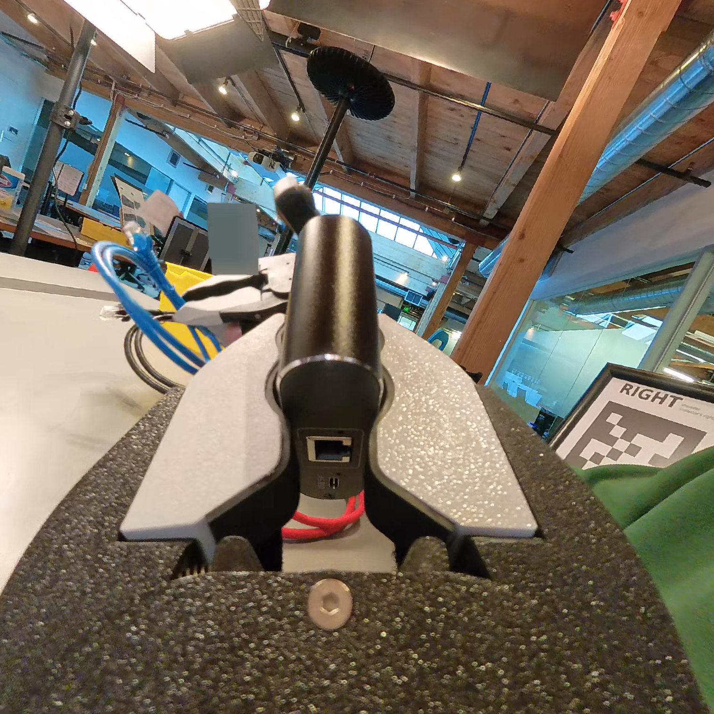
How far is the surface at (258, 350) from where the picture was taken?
~10 centimeters.
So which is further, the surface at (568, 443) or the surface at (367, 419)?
The surface at (568, 443).
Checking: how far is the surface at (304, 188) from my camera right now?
~30 centimeters.
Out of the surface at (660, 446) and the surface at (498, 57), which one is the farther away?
The surface at (498, 57).
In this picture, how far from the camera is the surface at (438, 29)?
~203 centimeters.
